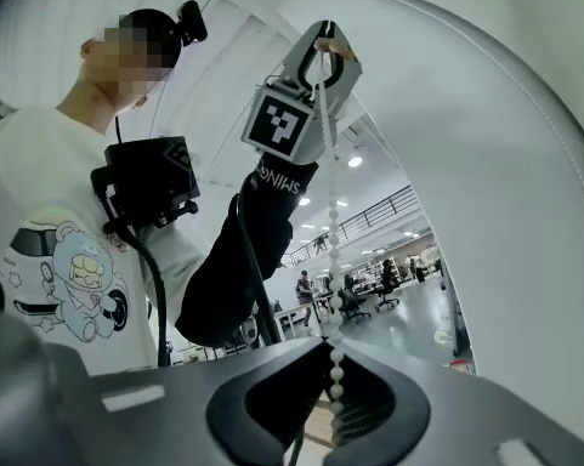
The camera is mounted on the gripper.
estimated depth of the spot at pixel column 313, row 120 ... 6.0 in
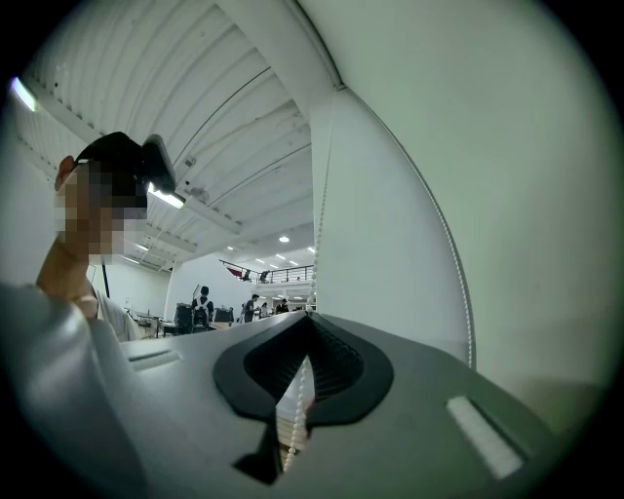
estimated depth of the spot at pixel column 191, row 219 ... 82.4 in
